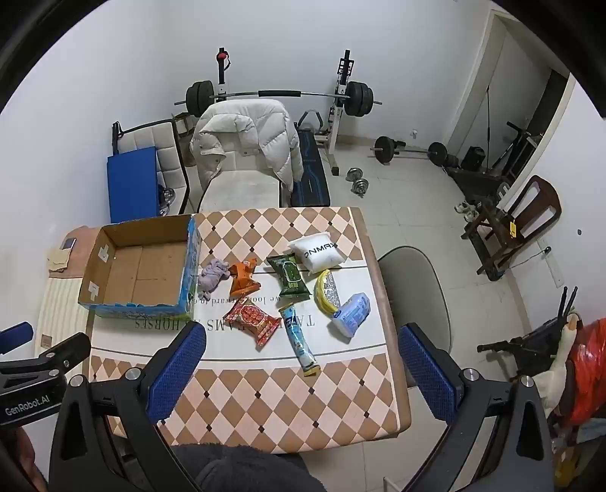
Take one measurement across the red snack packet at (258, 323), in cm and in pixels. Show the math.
True size ≈ 11.3 cm
Opposite edges: (233, 305), (272, 334)
Size in pixels = √((272 − 233)² + (334 − 305)²) = 49 px
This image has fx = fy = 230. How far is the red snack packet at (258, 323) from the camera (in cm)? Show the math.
Depth = focal length × true size ÷ size in pixels = 230 × 11.3 ÷ 49 = 53.0 cm
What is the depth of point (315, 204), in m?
1.61
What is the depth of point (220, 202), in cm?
111.8
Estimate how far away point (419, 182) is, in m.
2.08
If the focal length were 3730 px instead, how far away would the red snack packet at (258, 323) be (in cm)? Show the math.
Depth = focal length × true size ÷ size in pixels = 3730 × 11.3 ÷ 49 = 860.2 cm
